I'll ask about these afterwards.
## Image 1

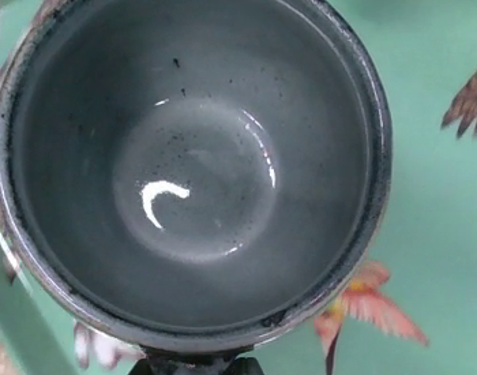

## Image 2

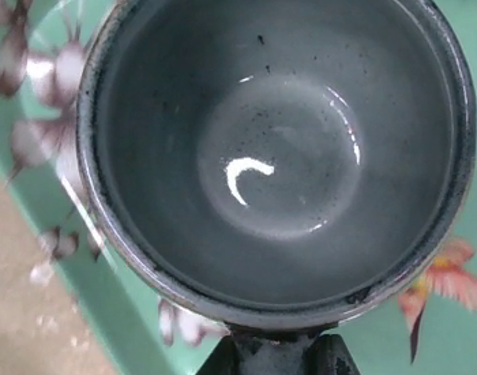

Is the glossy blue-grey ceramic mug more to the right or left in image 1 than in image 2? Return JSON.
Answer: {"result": "left"}
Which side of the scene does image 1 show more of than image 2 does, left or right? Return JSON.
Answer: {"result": "right"}
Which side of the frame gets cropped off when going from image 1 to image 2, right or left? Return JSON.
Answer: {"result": "right"}
